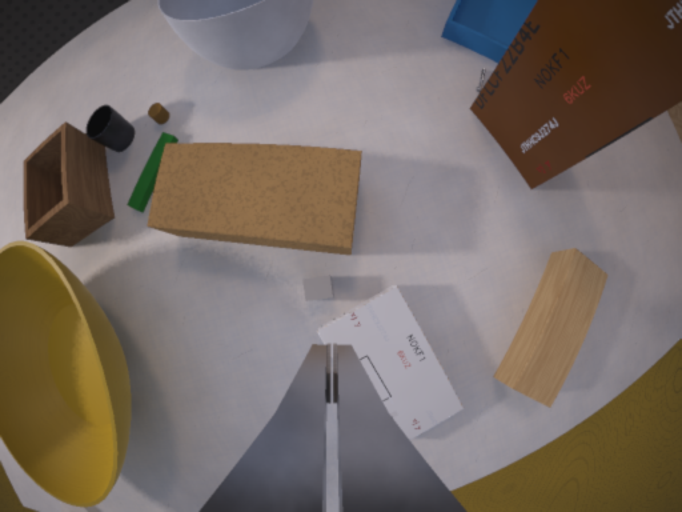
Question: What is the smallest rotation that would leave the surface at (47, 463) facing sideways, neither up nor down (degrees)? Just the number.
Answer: 27

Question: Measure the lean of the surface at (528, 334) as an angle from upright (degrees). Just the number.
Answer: 0

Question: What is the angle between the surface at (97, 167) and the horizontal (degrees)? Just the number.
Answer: 90

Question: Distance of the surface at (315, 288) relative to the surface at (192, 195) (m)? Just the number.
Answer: 0.115

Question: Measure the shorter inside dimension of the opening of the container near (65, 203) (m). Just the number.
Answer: 0.063

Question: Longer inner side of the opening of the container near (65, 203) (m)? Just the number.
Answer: 0.081

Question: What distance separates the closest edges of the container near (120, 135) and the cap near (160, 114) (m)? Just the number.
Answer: 0.028

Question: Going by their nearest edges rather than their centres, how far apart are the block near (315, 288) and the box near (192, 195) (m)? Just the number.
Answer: 0.019

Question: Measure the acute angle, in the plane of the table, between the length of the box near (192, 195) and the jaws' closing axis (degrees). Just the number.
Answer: 6

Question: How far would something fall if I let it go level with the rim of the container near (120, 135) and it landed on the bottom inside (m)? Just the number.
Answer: 0.040

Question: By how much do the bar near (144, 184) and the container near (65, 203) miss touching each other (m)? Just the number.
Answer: 0.026

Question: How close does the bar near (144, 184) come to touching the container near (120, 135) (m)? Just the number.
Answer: 0.044

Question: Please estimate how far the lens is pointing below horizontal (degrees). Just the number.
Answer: 84

